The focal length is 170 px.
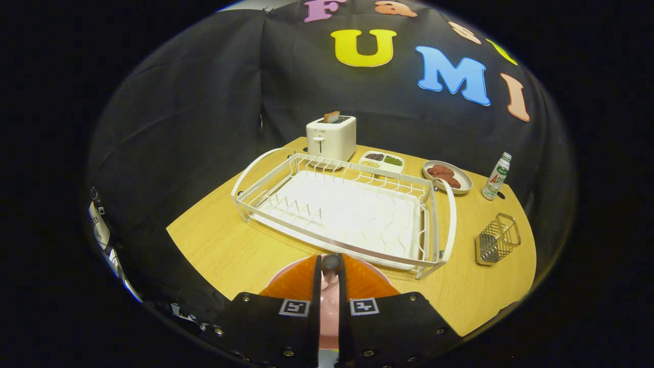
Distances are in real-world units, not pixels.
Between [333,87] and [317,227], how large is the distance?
705mm

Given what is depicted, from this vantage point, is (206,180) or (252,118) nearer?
(206,180)

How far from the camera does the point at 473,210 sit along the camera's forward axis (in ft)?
1.177

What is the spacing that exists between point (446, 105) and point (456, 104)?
0.052 m

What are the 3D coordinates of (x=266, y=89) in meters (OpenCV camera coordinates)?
(-0.370, -0.659, 0.727)

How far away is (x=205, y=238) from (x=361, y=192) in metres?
0.411

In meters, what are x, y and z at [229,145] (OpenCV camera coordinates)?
(-0.508, -0.256, 0.695)

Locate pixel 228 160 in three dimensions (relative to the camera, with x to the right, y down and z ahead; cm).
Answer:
(-52.2, -17.6, 71.6)

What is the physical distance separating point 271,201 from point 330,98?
0.615 metres

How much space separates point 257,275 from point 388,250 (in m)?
0.236

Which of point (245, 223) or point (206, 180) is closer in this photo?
point (245, 223)

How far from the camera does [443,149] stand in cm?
62.2

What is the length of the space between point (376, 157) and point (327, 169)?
0.711ft

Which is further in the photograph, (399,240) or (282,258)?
(399,240)

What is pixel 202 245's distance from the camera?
26.7 cm

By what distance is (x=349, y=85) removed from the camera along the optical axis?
0.609 metres

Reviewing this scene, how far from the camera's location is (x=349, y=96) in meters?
0.647

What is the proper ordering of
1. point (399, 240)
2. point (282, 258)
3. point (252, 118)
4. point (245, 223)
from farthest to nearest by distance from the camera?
point (252, 118) > point (245, 223) > point (399, 240) > point (282, 258)

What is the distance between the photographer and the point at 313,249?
28.7 cm

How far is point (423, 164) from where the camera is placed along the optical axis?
1.983ft

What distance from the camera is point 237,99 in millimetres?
610

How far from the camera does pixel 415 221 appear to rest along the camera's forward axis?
339mm

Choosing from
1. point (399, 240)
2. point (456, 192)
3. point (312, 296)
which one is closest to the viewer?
point (312, 296)
